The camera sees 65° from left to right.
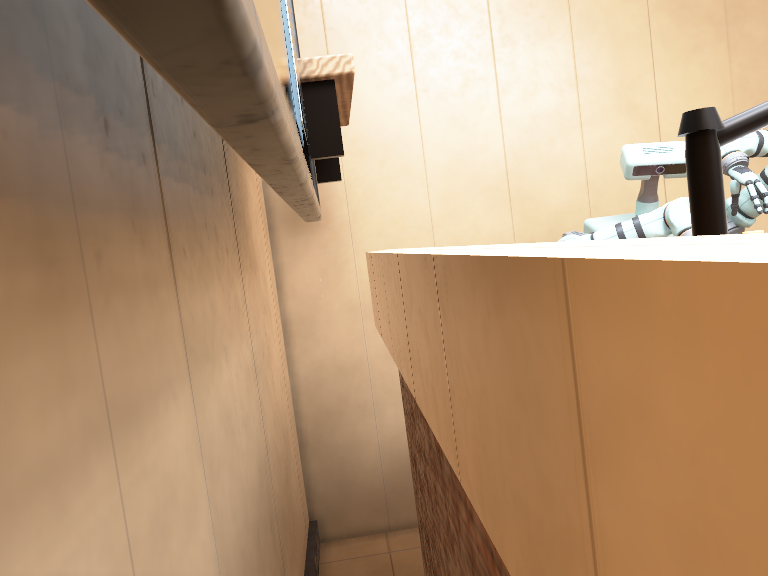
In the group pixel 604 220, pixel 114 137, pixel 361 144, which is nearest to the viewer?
pixel 114 137

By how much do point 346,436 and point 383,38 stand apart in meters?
1.46

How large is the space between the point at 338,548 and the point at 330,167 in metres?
1.36

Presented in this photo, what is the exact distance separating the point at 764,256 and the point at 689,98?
250.1 centimetres

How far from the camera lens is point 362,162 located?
86.49 inches

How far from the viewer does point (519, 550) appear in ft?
1.16

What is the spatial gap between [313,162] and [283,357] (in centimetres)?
79.8

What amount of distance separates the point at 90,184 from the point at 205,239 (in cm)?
50.0

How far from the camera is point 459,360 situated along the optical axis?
0.46 metres

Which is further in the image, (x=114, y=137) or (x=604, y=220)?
(x=604, y=220)

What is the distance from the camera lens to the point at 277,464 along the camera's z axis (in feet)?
5.33

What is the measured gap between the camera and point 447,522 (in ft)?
3.24

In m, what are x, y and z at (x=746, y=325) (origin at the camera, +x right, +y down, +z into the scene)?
(0.076, 0.008, 0.127)

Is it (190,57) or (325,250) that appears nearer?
(190,57)

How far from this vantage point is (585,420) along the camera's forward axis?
0.735 feet

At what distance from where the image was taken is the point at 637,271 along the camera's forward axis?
0.17 meters

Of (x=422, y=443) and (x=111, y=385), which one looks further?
(x=422, y=443)

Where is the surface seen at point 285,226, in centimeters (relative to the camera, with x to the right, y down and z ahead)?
(-35.6, -22.2, 218.8)

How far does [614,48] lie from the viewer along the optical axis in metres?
2.25

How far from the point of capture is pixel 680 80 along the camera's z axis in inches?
89.54

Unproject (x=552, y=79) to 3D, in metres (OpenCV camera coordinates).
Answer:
(0.621, -0.769, 2.235)

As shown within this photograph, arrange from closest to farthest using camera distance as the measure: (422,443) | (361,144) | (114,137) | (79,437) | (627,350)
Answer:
(627,350), (79,437), (114,137), (422,443), (361,144)

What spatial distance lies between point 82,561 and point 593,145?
86.16 inches
